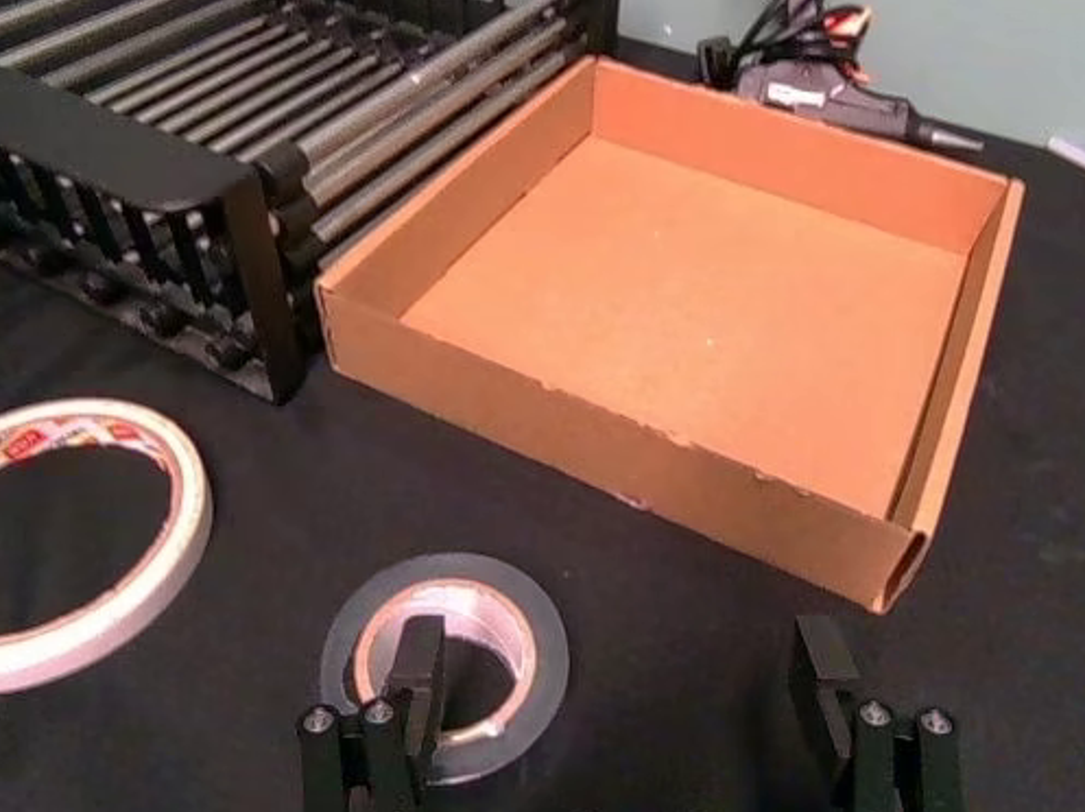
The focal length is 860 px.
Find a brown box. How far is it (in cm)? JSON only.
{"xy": [712, 304], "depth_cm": 34.3}
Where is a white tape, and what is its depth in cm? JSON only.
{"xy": [20, 660], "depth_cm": 21.6}
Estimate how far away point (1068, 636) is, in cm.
24.7
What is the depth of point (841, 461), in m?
0.29
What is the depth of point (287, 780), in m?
0.21
